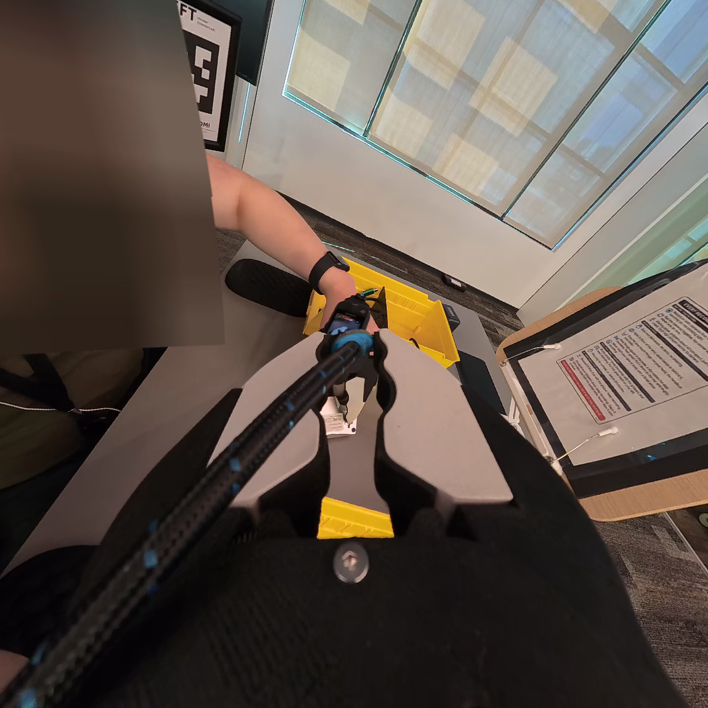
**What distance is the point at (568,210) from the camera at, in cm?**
296.0 cm

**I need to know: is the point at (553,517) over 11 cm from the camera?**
no

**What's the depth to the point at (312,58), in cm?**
223.1 cm

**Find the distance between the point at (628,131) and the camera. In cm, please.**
253.5 cm

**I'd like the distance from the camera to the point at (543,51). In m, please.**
2.206 m

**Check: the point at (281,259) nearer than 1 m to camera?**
yes

